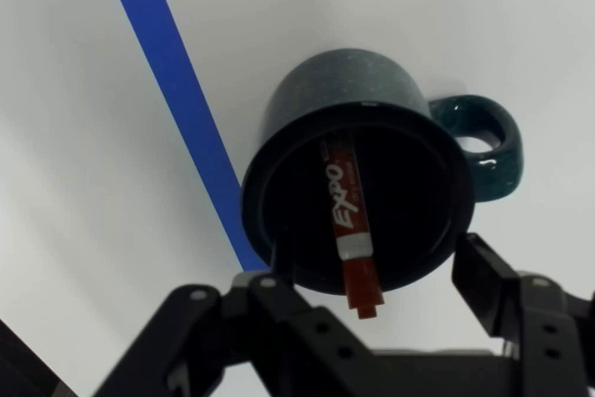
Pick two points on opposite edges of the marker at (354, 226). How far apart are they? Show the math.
Real size ≈ 1.7 cm
Edge pixels: (333, 230), (368, 224)
Size in pixels = √((368 − 333)² + (230 − 224)²) = 36 px
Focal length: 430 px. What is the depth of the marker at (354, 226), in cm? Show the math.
Depth = focal length × real size / size in pixels = 430 × 1.7 / 36 = 20.3 cm
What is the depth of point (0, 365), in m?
1.813
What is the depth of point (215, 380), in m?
0.118
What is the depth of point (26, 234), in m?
0.324
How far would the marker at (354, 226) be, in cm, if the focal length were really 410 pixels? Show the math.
Depth = focal length × real size / size in pixels = 410 × 1.7 / 36 = 19.4 cm
